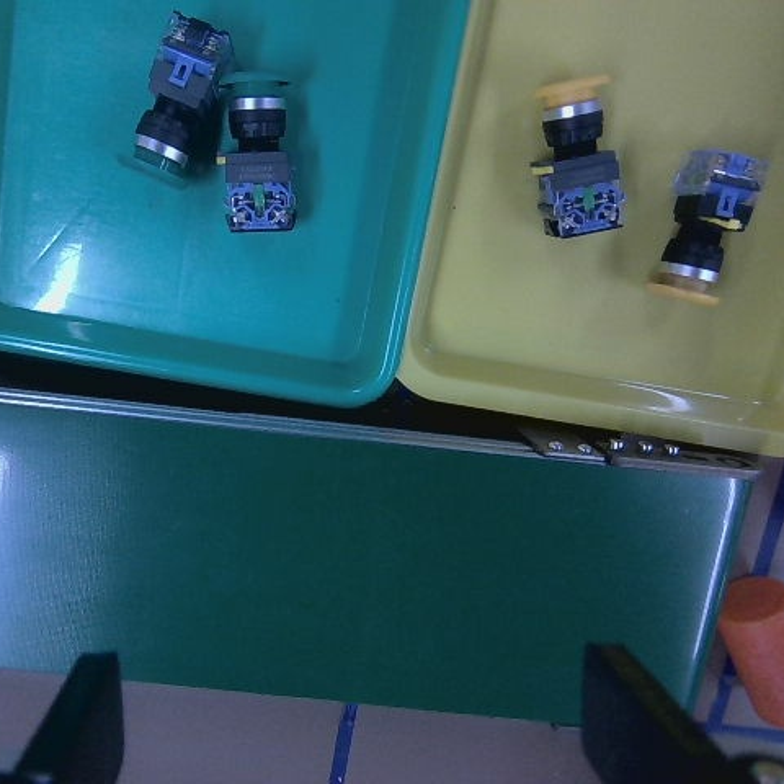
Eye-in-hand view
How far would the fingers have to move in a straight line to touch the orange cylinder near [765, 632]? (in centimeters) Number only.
41.0

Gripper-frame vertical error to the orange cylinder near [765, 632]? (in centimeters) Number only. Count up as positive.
-11.4

